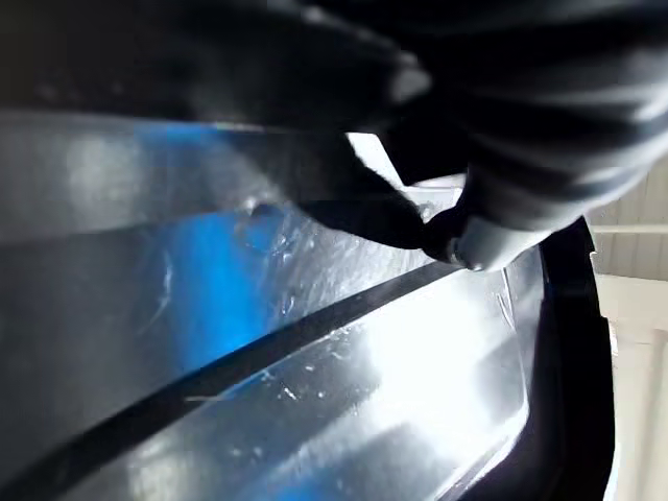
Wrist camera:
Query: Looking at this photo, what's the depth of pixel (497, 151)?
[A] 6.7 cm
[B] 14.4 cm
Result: [A] 6.7 cm
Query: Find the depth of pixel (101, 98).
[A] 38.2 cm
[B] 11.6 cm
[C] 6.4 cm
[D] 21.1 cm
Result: [C] 6.4 cm
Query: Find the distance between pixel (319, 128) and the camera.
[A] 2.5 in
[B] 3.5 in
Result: [B] 3.5 in
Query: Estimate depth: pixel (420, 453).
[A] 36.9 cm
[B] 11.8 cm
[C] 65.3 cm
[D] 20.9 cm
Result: [B] 11.8 cm
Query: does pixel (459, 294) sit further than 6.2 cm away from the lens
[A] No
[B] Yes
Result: [B] Yes
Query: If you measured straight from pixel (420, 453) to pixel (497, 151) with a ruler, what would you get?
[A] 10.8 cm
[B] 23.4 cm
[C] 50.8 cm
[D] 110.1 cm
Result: [A] 10.8 cm
